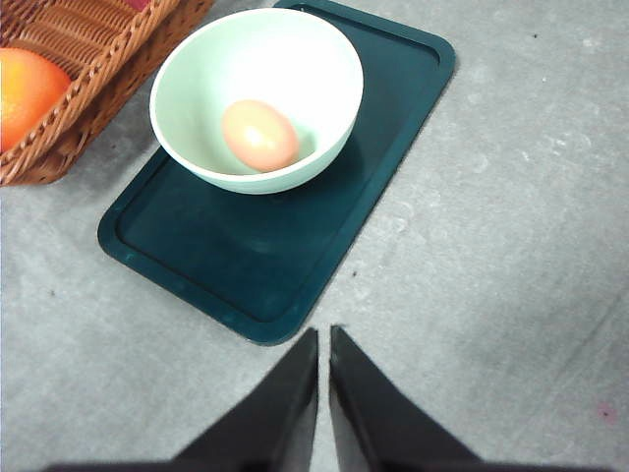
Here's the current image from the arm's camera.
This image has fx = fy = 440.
What's the distance to the worktop located at (511,246) from the camera position in m?
0.286
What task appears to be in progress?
Possibly picking up or placing household items
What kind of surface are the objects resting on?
A mottled grey, flat surface
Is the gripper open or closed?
The gripper appears to be closed or nearly closed, as its two dark fingertips are almost touching.
How far does the egg located at (258,135) lie from the point of view of this shot in m?
0.290
